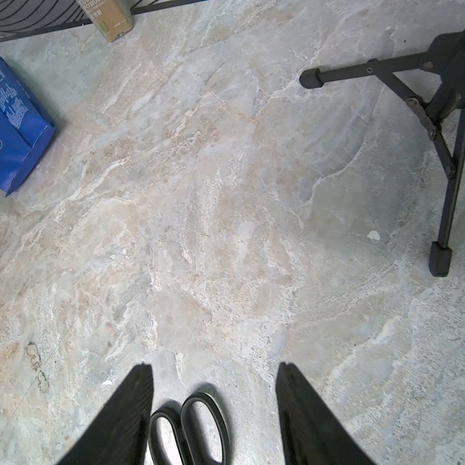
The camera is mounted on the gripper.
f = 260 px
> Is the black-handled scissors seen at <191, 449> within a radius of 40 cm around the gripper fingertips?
Yep
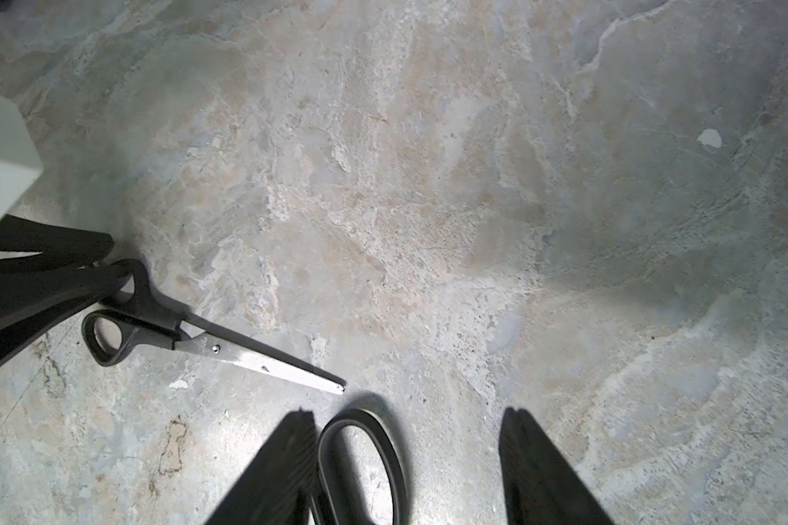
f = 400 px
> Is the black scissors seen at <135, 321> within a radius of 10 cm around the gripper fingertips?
Nope
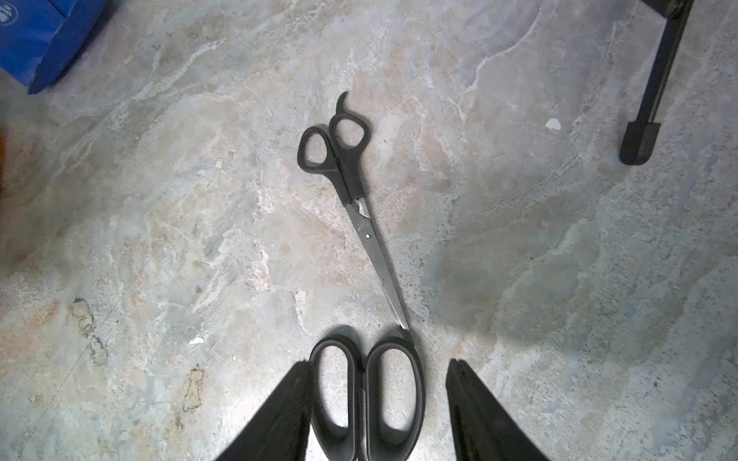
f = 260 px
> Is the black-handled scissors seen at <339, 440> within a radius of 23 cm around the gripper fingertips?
Yep
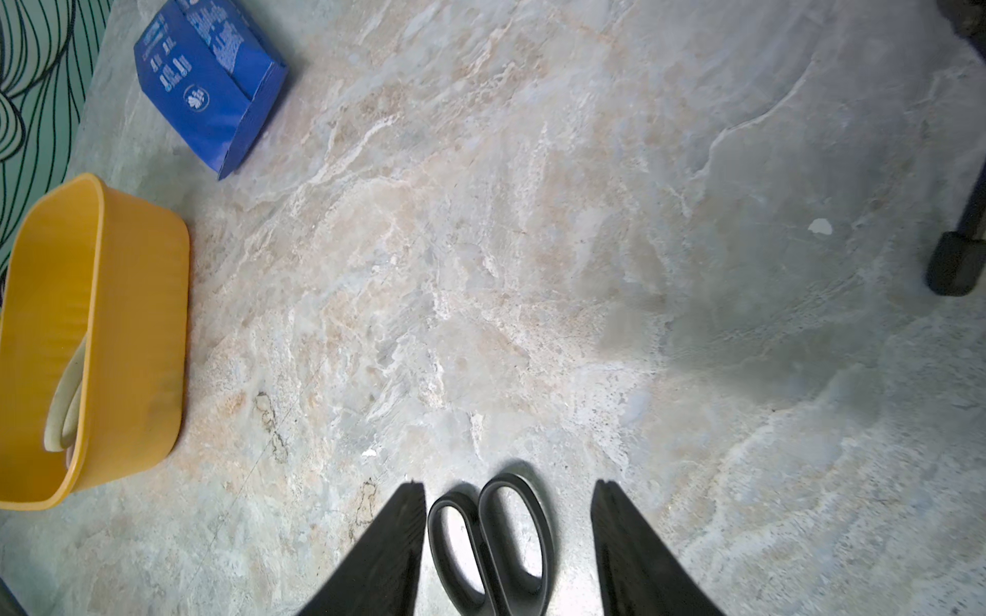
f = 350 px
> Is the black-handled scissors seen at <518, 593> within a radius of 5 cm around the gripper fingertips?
Nope
